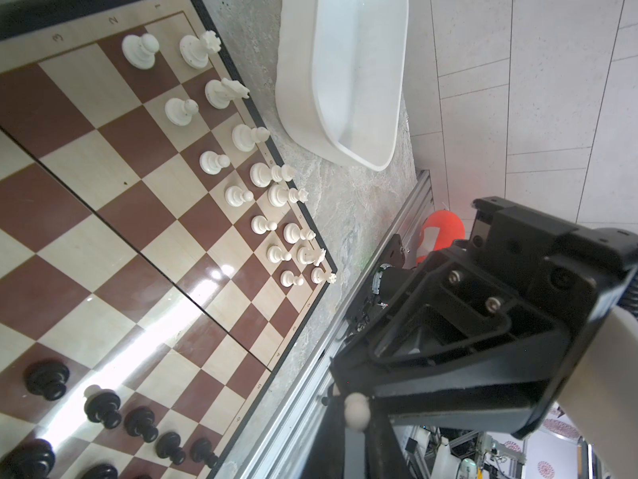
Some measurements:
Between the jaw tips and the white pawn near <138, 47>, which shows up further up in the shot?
The white pawn near <138, 47>
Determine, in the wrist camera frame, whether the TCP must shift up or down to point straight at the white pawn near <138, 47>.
Up
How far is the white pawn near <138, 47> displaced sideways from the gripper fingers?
123 millimeters to the left
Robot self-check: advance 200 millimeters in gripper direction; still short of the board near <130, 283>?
Nope
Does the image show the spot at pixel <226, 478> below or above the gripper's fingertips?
Below
